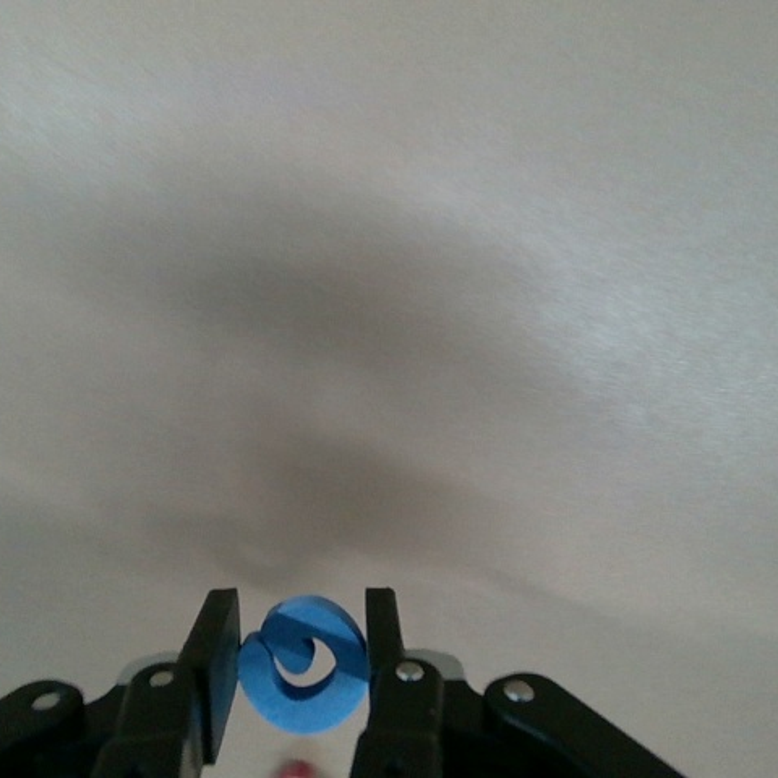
**Question:** How wide does the blue letter located at (303,662) measure in cm? Digits only.
**Answer:** 3.1

**Question:** At what distance from the camera does the blue letter located at (303,662) appear in cm? Digits only.
**Answer:** 14.9

